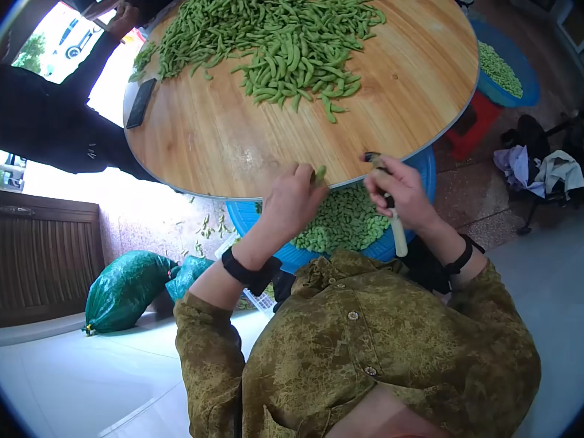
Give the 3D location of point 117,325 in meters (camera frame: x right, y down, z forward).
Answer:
(-0.950, 0.586, 0.834)

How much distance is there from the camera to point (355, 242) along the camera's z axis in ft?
1.502

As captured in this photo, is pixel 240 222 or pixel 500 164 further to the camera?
pixel 500 164

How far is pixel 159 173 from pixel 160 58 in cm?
42.2

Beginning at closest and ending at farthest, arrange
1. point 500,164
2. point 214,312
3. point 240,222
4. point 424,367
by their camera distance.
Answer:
point 424,367
point 214,312
point 240,222
point 500,164

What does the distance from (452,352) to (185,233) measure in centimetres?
146.8

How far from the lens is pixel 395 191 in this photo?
272 mm

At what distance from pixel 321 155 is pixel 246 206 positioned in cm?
18.2

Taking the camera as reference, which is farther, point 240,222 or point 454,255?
point 240,222

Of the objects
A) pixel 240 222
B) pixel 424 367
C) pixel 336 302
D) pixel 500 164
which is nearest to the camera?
pixel 424 367

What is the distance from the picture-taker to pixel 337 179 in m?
0.367

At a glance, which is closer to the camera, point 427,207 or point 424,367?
point 424,367

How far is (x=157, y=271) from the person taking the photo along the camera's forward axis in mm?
1240

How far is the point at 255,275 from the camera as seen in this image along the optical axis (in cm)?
33.2

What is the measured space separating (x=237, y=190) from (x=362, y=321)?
1.010ft

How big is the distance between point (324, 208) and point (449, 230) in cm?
29.1

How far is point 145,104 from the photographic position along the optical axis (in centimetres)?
48.6

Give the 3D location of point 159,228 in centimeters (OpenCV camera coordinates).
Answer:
(-95.1, 7.3, 141.7)

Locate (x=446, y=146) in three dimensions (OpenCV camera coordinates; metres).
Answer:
(0.872, -0.402, 0.995)

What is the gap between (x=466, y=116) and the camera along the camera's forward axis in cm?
64.6

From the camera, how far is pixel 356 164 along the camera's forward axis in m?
0.357

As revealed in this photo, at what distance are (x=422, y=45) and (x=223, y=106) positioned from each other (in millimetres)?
474

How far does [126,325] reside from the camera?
0.872 m
